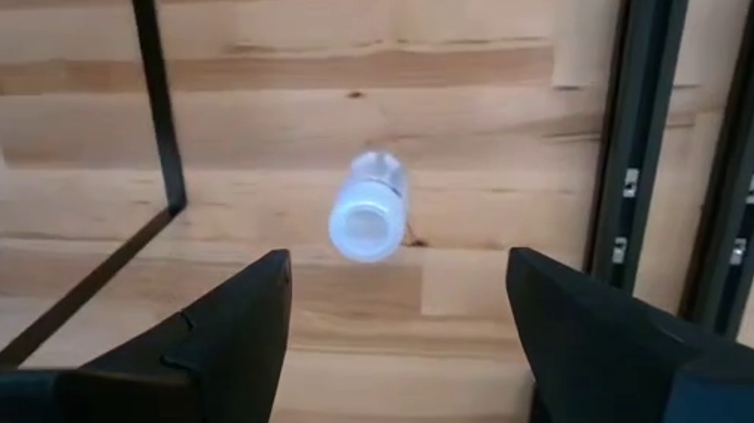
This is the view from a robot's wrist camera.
<question>What does the white cap measure across? I need it in inches. Number only.</question>
<answer>1.2</answer>
<question>What distance is the white cap from the camera at? I need it in inches. Number only.</question>
<answer>7.9</answer>
